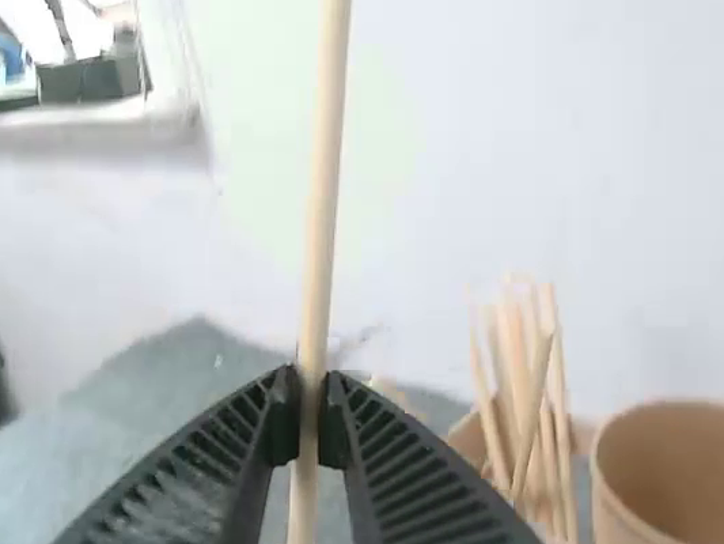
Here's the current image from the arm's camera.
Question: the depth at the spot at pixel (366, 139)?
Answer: I'd say 0.509 m.

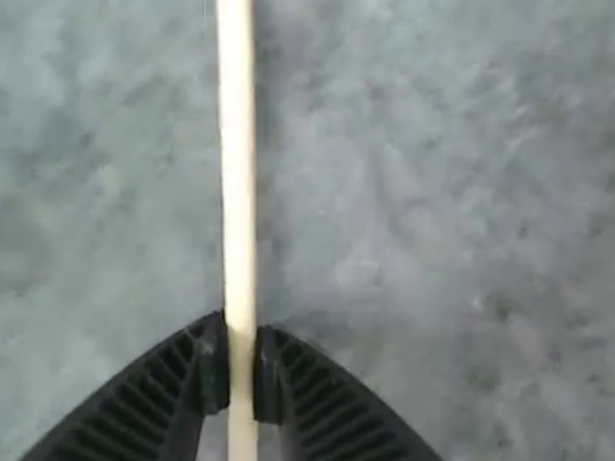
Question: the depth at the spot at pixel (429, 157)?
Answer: I'd say 0.141 m.

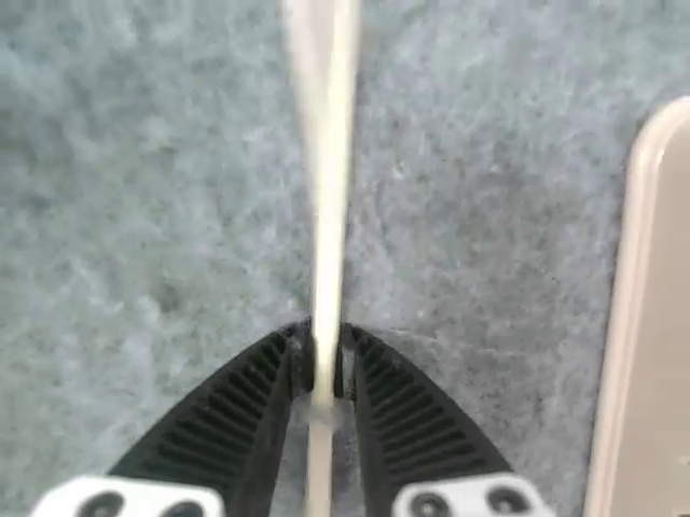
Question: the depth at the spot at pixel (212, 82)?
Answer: I'd say 0.117 m.

